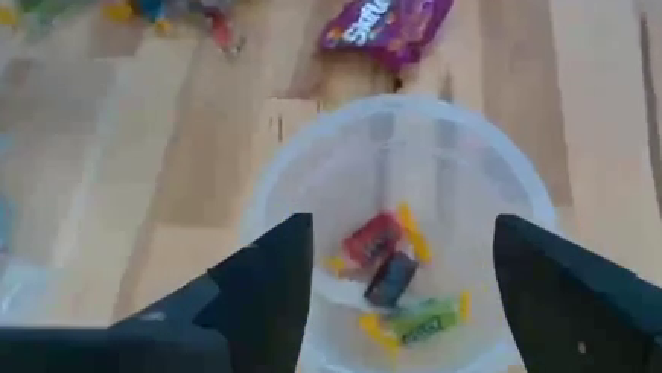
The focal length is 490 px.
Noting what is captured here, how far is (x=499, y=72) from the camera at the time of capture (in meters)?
0.279

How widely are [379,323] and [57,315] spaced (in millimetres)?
157

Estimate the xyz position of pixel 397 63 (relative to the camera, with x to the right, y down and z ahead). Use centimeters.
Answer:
(4.0, -7.3, 28.7)

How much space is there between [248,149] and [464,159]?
12.4 cm

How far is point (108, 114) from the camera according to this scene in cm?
29.4

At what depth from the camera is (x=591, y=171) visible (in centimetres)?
24.9

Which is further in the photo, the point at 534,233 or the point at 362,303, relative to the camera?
the point at 362,303

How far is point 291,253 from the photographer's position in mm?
87

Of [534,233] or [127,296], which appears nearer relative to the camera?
[534,233]

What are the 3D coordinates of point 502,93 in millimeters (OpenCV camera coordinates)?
(98, -53, 273)

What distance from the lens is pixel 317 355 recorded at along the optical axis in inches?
6.46

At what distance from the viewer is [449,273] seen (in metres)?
0.234

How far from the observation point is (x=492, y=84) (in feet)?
0.906

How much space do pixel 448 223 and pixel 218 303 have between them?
0.188 metres

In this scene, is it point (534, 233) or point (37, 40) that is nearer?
point (534, 233)

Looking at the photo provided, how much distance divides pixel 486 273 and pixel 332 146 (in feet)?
0.322

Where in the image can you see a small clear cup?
[305, 175]

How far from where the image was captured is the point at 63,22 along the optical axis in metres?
0.328
